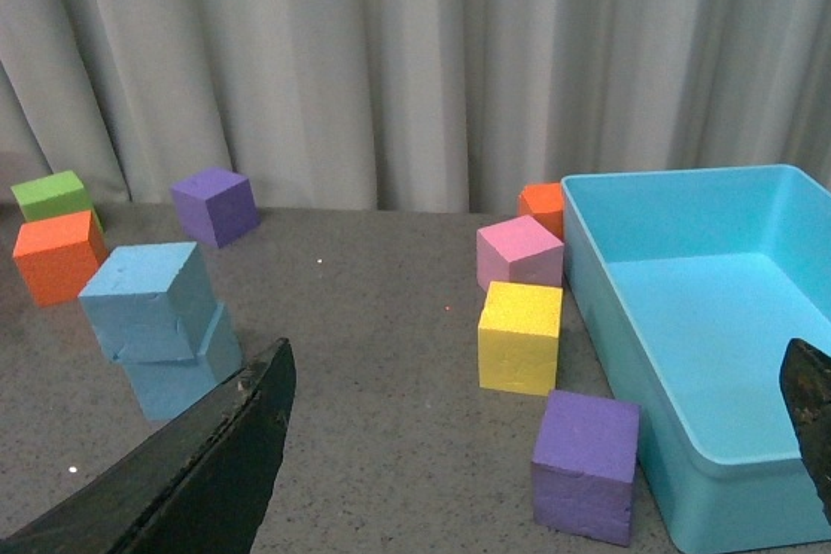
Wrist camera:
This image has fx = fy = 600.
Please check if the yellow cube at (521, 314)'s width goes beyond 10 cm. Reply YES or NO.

NO.

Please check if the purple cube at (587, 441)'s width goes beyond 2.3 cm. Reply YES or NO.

YES.

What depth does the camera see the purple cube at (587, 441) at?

About 34.2 cm.

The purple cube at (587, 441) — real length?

About 8.0 cm.

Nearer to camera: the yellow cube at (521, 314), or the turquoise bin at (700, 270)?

The yellow cube.

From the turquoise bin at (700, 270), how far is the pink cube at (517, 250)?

About 20.1 cm.

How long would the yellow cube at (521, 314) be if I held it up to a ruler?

About 8.1 cm.

